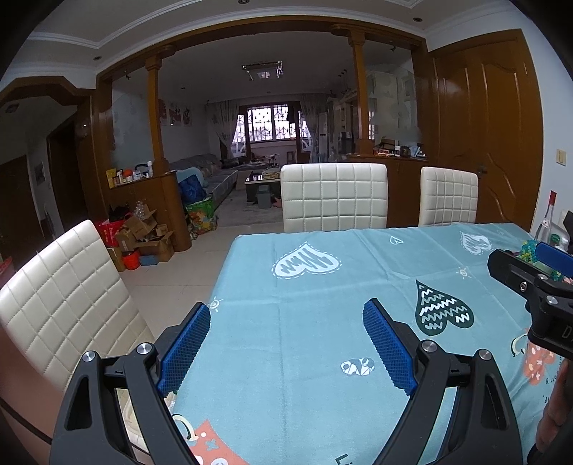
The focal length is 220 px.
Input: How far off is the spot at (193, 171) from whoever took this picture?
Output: 8.5 ft
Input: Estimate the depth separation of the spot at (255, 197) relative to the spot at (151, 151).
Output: 4.5 ft
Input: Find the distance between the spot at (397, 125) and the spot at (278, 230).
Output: 6.5 ft
